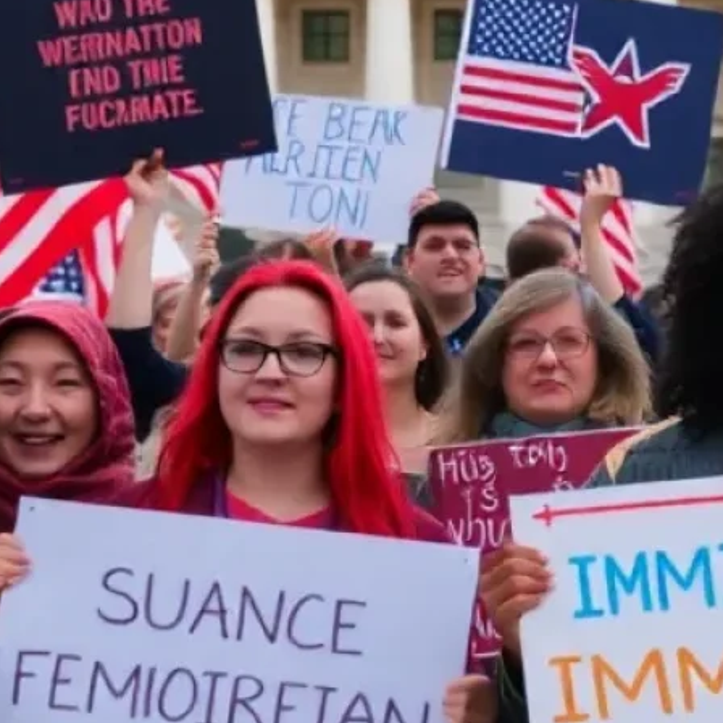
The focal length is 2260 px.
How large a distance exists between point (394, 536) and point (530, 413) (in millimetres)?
1839

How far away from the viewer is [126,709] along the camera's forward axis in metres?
3.65

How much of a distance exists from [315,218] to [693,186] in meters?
2.06

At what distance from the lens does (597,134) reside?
10892 millimetres

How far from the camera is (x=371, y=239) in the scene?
11690 millimetres

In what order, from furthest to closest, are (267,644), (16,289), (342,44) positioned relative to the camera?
(342,44) → (16,289) → (267,644)

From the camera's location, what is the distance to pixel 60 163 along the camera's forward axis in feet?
26.7

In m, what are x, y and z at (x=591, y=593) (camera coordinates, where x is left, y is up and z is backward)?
(-0.34, -0.34, -3.35)

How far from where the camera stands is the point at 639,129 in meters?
10.9

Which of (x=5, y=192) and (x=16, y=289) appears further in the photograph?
(x=16, y=289)

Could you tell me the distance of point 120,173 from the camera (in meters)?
8.16

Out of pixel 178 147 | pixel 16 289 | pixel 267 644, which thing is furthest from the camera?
pixel 16 289

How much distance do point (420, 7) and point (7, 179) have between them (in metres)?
34.8

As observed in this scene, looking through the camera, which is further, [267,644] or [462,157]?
[462,157]

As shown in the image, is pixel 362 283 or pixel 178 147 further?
pixel 178 147

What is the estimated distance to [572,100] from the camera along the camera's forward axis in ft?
36.4

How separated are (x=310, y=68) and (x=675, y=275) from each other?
39741 millimetres

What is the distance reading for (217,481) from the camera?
392 cm

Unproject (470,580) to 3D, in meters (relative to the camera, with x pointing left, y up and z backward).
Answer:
(-0.17, -0.35, -3.62)

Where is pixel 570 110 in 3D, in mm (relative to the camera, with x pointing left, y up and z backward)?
(-1033, 1242, -11096)

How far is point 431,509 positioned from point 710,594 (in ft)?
6.31

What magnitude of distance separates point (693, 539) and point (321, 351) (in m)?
0.77

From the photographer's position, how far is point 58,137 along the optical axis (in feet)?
26.8
